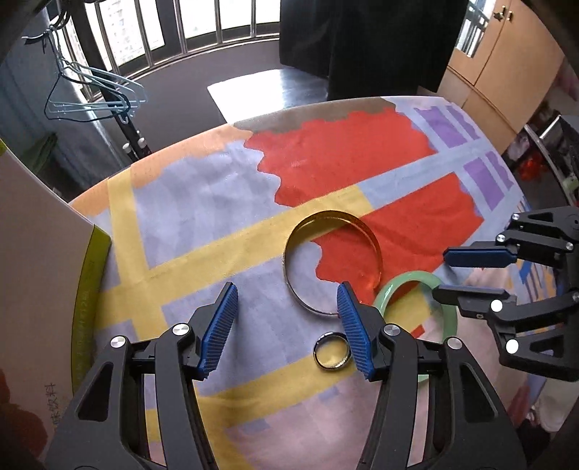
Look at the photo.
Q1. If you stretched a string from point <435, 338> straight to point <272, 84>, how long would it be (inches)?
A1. 27.4

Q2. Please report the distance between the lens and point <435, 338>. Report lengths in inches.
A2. 4.7

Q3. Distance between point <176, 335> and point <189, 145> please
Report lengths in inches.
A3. 5.8

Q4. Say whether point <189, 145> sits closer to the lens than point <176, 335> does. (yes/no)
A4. No

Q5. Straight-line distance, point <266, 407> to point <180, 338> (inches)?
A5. 3.0

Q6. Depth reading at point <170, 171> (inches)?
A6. 5.9

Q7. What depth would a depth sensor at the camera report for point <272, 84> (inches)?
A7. 21.7

